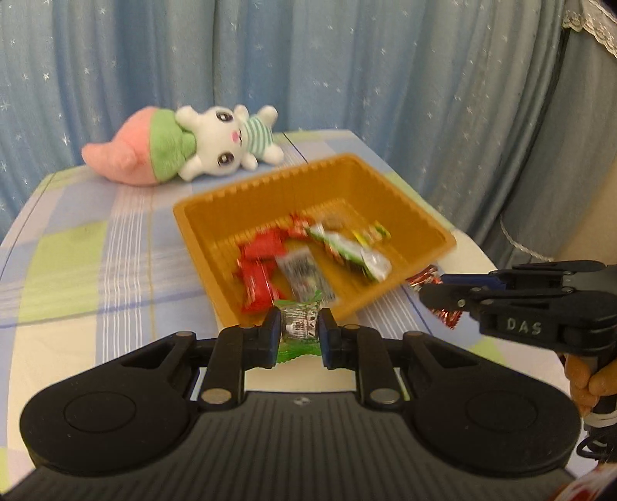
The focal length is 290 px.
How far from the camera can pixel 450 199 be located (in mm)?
1193

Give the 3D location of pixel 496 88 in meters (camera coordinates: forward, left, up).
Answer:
(0.812, -0.763, 0.609)

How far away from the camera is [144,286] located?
0.310 metres

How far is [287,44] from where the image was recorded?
571 millimetres

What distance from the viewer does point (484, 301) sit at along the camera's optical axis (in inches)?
5.58

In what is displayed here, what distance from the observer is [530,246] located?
0.979 metres

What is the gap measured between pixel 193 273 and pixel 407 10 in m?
0.854

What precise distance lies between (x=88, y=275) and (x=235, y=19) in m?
0.568

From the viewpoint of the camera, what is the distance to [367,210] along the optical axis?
0.410m

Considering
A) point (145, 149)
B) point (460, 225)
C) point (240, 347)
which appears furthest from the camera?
point (460, 225)

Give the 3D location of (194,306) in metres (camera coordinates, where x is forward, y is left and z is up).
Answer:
(0.300, 0.119, -0.069)

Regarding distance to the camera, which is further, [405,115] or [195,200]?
[405,115]

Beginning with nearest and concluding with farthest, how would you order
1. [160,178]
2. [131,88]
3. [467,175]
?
[160,178]
[131,88]
[467,175]

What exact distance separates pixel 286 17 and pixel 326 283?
62.3 cm

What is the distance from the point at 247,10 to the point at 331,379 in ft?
2.308

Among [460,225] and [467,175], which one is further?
[460,225]

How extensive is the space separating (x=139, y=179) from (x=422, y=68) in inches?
31.49

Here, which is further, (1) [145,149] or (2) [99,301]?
(1) [145,149]

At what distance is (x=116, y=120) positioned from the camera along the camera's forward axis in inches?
21.88

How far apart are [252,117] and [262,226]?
0.776ft

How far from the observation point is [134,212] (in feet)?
1.332

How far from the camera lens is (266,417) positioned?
0.053 metres

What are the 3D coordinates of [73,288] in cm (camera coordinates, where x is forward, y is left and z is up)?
(29.0, 30.3, -5.8)
